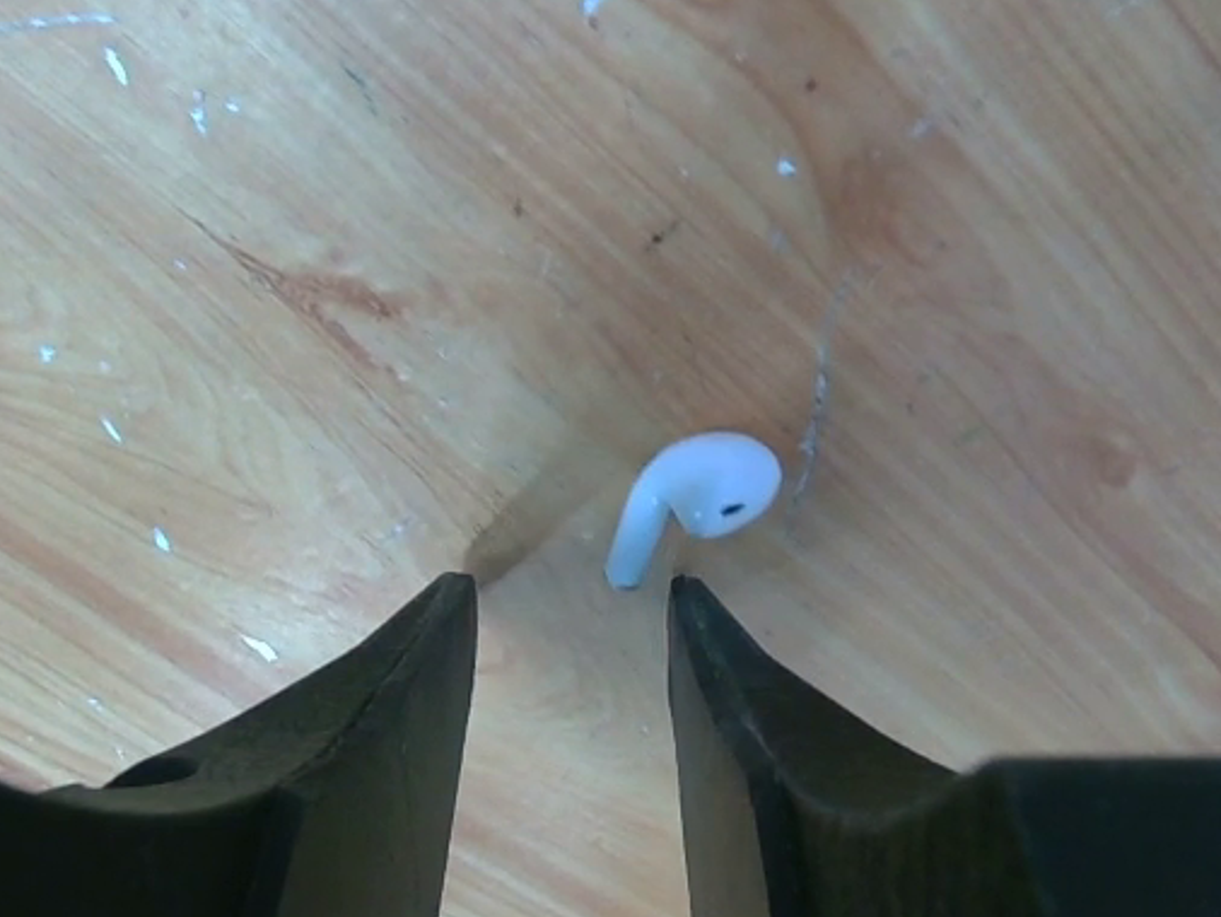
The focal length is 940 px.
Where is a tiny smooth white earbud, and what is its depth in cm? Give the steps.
Pixel: (710, 479)
Opposite edges: (614, 538), (770, 450)
Apparent size = sqrt((770 - 614)**2 + (538 - 450)**2) = 179 px
True size ~ 2.8 cm
Distance = focal length * true size / apparent size = 940 * 2.8 / 179 = 14.7 cm
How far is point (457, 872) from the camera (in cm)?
19.9
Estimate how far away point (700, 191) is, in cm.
11.6
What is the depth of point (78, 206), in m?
0.124
